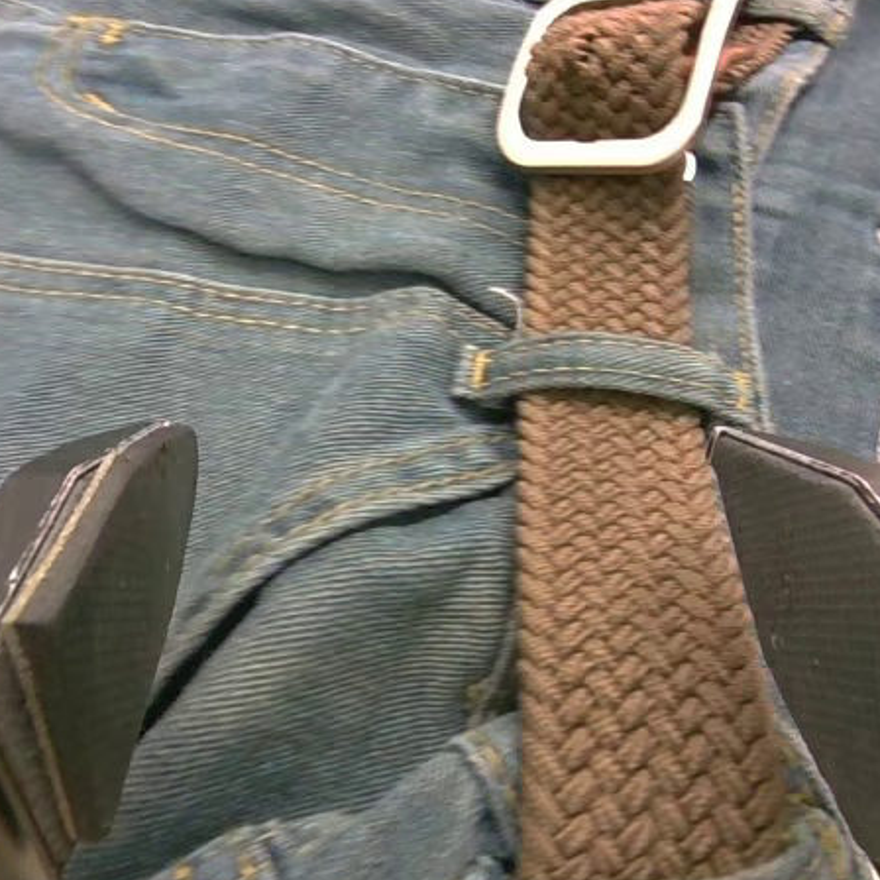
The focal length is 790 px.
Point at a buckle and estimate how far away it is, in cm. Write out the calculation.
Pixel: (643, 154)
Edge pixels: (511, 74), (714, 74)
Span in the image = 714 - 511 = 203 px
True span ≈ 4.2 cm
Distance from the camera = focal length * true span / span in the image = 790 * 4.2 / 203 = 16.3 cm
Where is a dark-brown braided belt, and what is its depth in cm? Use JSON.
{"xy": [653, 743], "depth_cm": 9.8}
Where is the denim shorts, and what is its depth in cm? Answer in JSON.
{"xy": [75, 207], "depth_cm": 18.1}
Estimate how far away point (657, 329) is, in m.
0.144
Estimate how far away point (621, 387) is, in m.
0.133
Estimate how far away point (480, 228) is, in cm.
16.9
